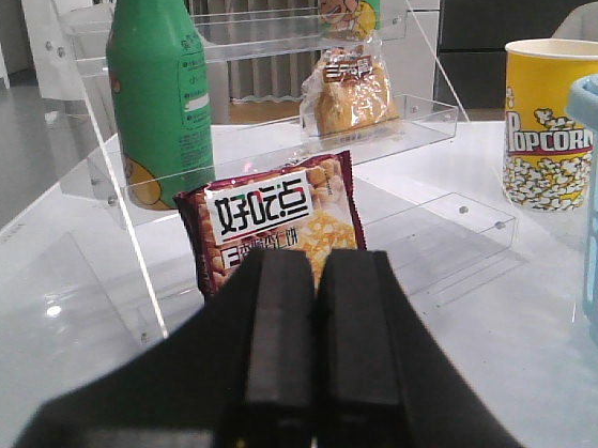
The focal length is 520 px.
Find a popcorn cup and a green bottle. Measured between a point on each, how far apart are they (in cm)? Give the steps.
Popcorn cup: pixel (553, 123), depth ≈ 54.9 cm
Green bottle: pixel (161, 74), depth ≈ 34.8 cm
Difference across the image ≈ 34.9 cm
Depth difference = 54.9 - 34.8 = 20.1 cm
Total distance = √(difference across the image² + depth difference²) = √(34.9² + 20.1²) = 40.3 cm
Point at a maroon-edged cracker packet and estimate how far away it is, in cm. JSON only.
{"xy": [276, 218], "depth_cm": 37.1}
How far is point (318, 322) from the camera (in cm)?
9.2
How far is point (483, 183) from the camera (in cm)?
68.1
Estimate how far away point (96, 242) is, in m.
0.547
